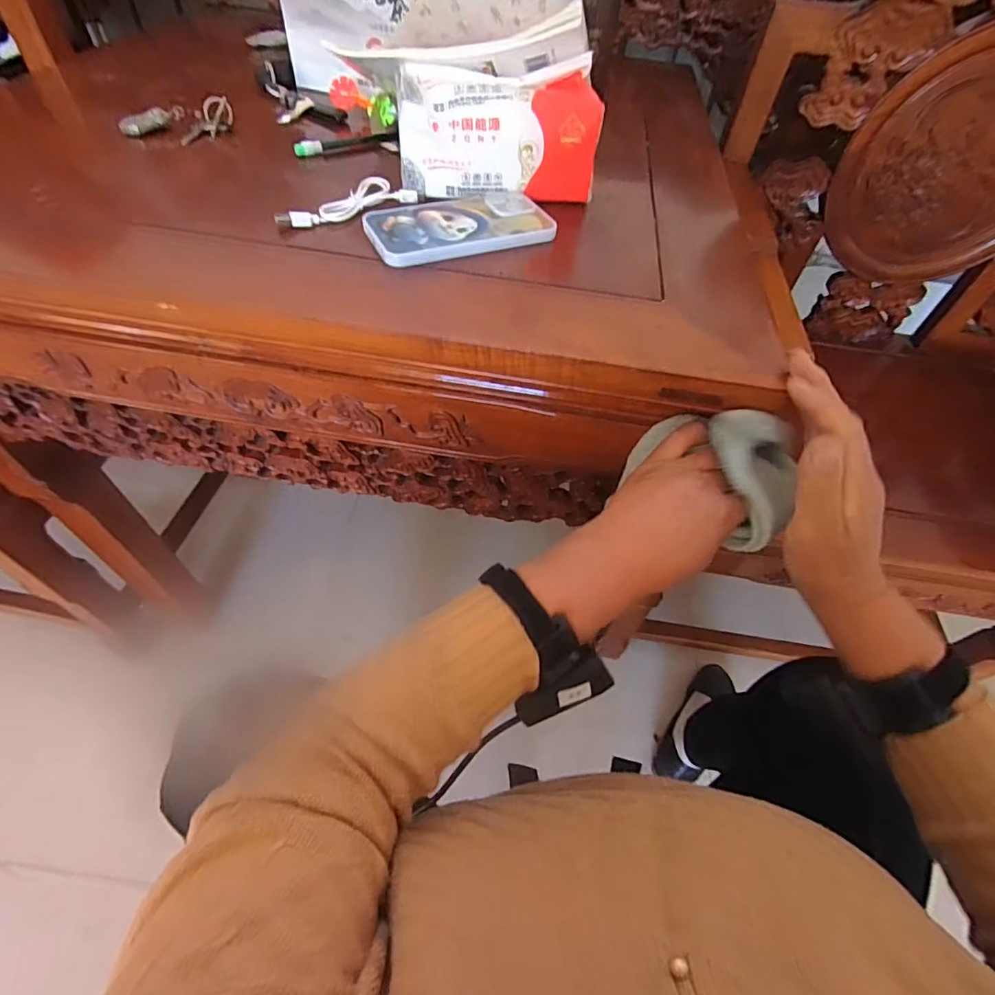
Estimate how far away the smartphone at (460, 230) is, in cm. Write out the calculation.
Opposite edges: (370, 244), (550, 215)
True span across the view ≈ 15.4 cm
Apparent span = sqrt((550 - 370)^2 + (244 - 215)^2) = 182 px
Focal length ≈ 510 px
Distance from the camera = focal length * true span / apparent span = 510 * 15.4 / 182 = 43.2 cm
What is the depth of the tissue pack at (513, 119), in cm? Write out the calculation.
Opposite edges: (398, 127), (602, 127)
True span across the view ≈ 18.4 cm
Apparent span = 602 - 398 = 204 px
Distance from the camera = focal length * true span / apparent span = 510 * 18.4 / 204 = 46.0 cm
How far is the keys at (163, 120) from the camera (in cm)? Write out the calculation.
Opposite edges: (121, 134), (233, 111)
True span across the view ≈ 11.6 cm
Apparent span = sqrt((233 - 121)^2 + (134 - 111)^2) = 114 px
Distance from the camera = focal length * true span / apparent span = 510 * 11.6 / 114 = 51.9 cm
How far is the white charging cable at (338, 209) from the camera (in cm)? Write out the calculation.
Opposite edges: (280, 228), (414, 190)
True span across the view ≈ 12.1 cm
Apparent span = sqrt((414 - 280)^2 + (228 - 190)^2) = 139 px
Distance from the camera = focal length * true span / apparent span = 510 * 12.1 / 139 = 44.4 cm
